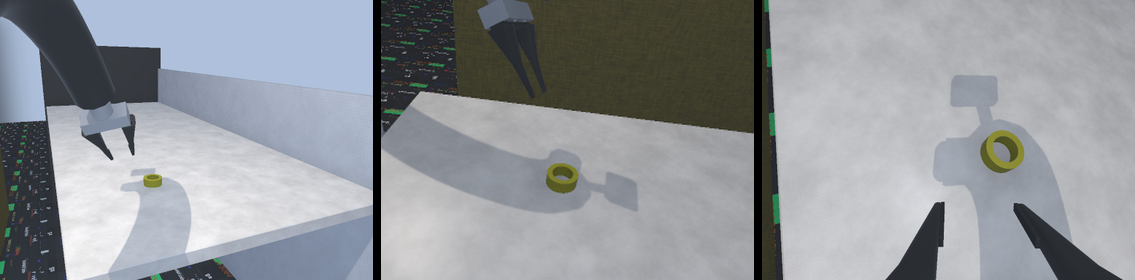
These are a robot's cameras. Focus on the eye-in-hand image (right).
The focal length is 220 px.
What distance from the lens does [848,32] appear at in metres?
0.285

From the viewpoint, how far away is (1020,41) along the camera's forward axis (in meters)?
0.362

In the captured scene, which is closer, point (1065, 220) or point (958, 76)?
point (1065, 220)

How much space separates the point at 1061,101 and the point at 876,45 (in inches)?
10.97

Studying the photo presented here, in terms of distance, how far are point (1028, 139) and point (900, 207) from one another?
18.2 cm

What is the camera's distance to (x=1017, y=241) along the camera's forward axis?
0.232m

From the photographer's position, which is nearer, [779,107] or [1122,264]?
[779,107]

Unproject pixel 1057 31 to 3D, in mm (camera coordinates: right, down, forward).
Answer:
(199, -199, 397)

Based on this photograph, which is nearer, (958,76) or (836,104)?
(836,104)

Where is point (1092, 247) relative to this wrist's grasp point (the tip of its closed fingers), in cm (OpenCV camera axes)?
(14.6, 8.3, 11.4)

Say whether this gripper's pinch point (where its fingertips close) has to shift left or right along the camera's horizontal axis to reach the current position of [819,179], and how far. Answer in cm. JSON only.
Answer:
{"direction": "left", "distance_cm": 14.4}

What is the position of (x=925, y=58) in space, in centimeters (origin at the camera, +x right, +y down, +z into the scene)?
(-3.2, -11.3, 29.9)

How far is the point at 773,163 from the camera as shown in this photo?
816 mm

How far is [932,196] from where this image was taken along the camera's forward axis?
229mm

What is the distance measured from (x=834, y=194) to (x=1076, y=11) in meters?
0.537

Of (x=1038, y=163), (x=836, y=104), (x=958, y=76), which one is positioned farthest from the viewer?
(x=958, y=76)

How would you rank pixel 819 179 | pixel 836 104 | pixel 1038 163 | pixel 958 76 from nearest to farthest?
pixel 819 179 < pixel 836 104 < pixel 1038 163 < pixel 958 76

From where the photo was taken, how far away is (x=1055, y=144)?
0.295 metres

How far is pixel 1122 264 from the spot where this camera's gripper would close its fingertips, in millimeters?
238

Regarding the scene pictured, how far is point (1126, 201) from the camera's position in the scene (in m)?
0.286

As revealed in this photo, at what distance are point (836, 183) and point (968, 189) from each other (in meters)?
0.135

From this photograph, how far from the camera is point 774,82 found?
0.775 feet

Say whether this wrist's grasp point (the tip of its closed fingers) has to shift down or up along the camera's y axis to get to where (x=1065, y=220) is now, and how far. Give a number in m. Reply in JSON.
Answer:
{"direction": "down", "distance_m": 0.054}

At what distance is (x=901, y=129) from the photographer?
0.250 meters

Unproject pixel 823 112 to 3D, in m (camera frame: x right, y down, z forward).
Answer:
(-0.136, -0.030, 0.236)

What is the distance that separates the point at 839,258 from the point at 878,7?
32.2 cm

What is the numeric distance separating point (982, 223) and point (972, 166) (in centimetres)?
6.2
